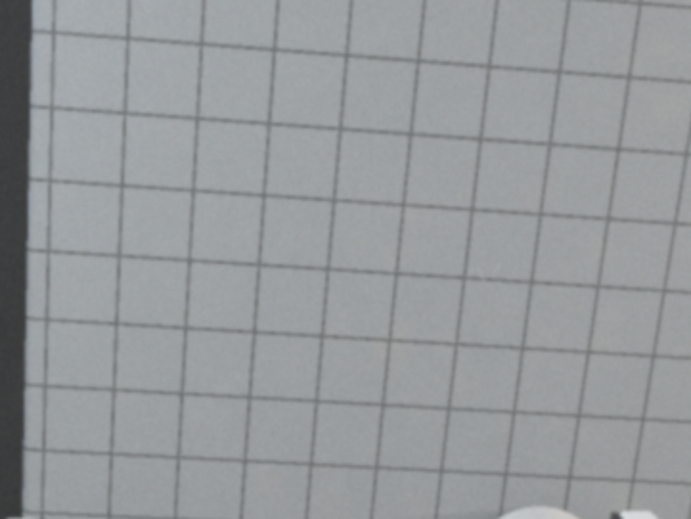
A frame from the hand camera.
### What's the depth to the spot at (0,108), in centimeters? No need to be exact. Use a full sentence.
From the viewpoint of this photo, the spot at (0,108) is 95 centimeters away.

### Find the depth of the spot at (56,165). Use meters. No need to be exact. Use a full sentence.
The spot at (56,165) has a depth from the camera of 0.33 meters.

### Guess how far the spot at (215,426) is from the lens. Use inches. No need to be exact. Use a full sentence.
The depth of the spot at (215,426) is 14 inches.

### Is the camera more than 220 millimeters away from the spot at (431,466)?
yes

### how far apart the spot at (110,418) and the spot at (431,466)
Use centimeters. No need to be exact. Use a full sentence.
The Euclidean distance from the spot at (110,418) to the spot at (431,466) measures 13 centimeters.

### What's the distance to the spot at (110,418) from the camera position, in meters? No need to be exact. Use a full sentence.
From the viewpoint of this photo, the spot at (110,418) is 0.34 meters away.

